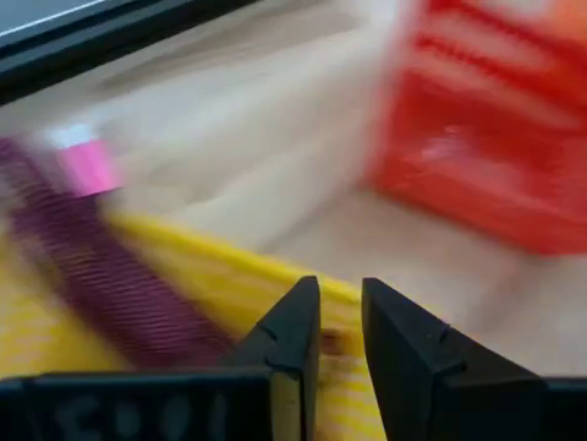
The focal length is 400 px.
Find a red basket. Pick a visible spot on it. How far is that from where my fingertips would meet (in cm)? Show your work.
Where the fingertips would meet: pixel (344, 293), depth ≈ 11.0 cm
Red basket: pixel (522, 142), depth ≈ 26.5 cm
Ahead = object depth - fingertip depth = 26.5 - 11.0 = 15.5 cm
Right of the fingertips ≈ 13.5 cm
Down from the fingertips ≈ -7.4 cm
Distance = √(ahead² + right² + down²) = √(15.5² + 13.5² + (-7.4)²) = 21.8 cm
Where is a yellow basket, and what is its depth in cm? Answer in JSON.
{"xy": [4, 332], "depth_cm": 14.4}
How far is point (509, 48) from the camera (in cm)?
23.7
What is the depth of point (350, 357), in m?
0.16
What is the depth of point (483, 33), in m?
0.23
